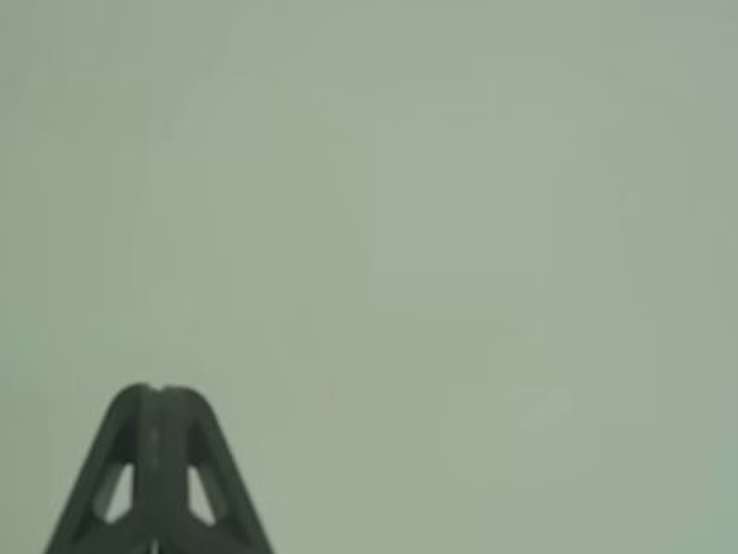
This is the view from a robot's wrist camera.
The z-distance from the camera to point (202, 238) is 0.60 m.
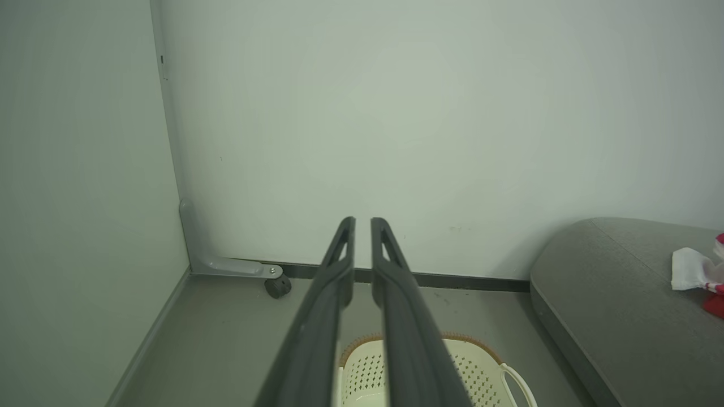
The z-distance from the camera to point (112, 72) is 0.35 m.
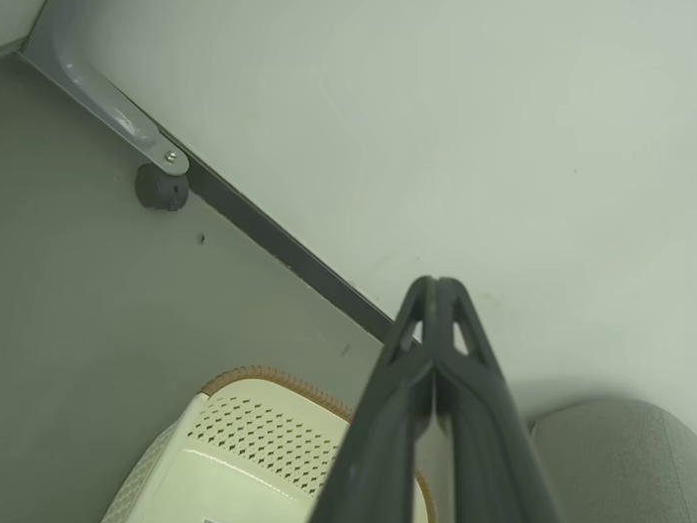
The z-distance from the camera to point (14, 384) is 0.49 m.
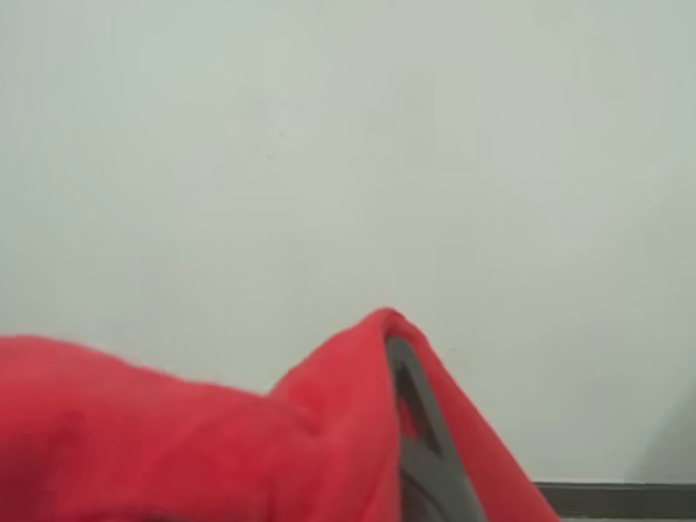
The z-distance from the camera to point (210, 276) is 0.61 m.
